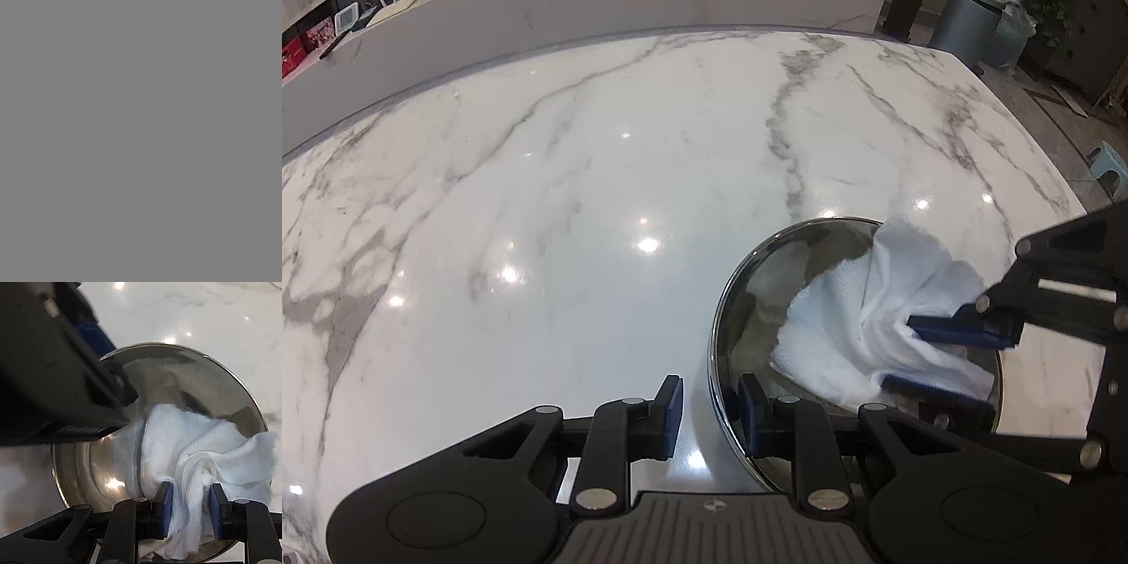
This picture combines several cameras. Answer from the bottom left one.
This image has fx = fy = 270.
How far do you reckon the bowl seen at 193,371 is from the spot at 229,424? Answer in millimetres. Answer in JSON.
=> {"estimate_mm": 37}
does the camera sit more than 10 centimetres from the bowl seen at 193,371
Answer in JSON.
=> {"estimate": true}
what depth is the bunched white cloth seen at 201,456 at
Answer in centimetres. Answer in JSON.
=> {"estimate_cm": 13.9}
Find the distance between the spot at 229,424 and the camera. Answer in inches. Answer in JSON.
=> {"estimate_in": 5.7}
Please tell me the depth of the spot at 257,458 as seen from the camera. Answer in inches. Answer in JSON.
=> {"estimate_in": 4.9}
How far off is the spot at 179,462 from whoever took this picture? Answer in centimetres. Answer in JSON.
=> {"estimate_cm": 14.2}
